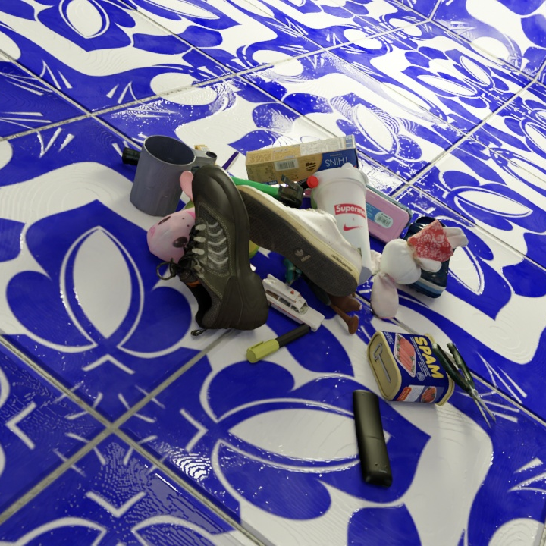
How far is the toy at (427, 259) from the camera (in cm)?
117.1
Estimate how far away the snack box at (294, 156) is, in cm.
129.5
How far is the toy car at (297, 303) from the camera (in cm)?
105.3
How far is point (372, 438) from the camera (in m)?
0.910
